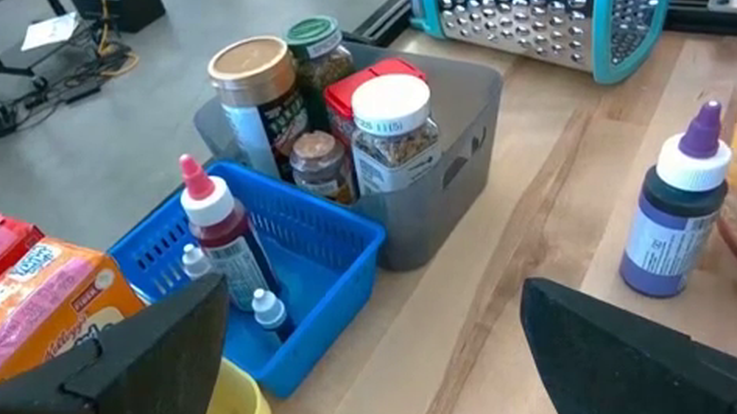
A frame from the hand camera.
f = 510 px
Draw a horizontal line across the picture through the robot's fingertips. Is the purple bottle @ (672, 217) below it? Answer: no
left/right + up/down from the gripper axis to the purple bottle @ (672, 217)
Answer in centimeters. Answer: right by 15.2cm, then down by 3.0cm
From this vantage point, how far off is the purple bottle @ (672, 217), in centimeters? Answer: about 23.8cm
